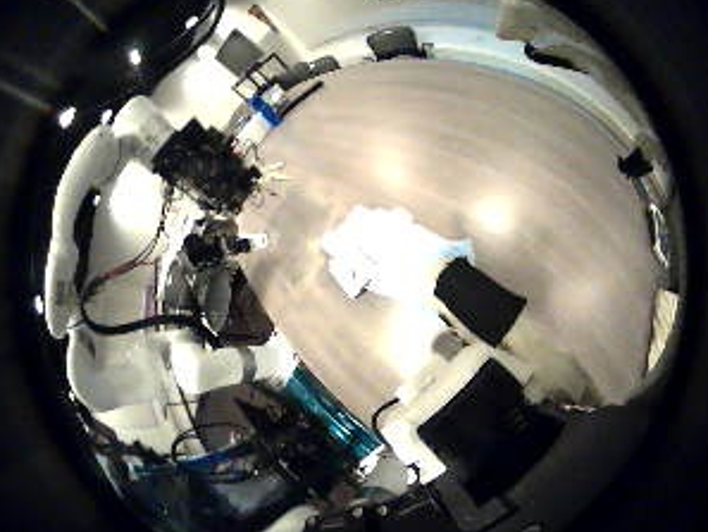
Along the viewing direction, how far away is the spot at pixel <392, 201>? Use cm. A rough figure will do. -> 38
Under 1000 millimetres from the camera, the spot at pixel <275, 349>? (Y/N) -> Y
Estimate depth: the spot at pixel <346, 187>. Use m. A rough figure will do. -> 0.45
